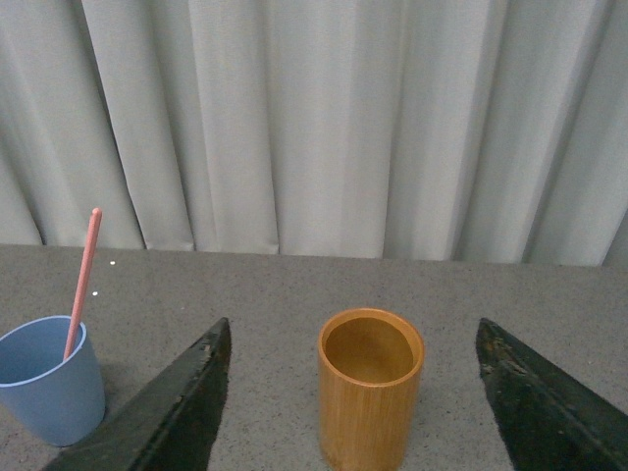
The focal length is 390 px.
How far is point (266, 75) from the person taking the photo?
53.1 cm

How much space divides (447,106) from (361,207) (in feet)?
0.597

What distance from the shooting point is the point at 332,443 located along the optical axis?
0.346 meters

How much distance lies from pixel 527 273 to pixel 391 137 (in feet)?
0.969

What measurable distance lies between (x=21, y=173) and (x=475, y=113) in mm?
709

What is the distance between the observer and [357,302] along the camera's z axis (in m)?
0.537

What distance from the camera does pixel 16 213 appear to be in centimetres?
64.8

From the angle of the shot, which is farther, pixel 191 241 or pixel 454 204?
pixel 191 241

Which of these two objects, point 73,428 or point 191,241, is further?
point 191,241

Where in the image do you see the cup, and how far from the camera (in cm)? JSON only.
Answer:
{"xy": [48, 378], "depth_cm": 31.5}

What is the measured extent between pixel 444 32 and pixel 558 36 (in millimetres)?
140

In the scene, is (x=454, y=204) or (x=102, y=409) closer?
(x=102, y=409)

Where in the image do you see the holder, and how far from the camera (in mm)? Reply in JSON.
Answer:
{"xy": [372, 387], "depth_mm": 288}

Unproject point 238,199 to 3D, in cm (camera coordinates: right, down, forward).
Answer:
(-11.4, -6.1, 58.9)

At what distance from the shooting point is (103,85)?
50.4 cm

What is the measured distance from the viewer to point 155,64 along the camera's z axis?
0.508 meters

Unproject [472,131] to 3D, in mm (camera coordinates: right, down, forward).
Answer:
(218, -149, 535)

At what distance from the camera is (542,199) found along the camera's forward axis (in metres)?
0.595

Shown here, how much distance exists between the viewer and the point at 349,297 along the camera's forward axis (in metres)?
0.547
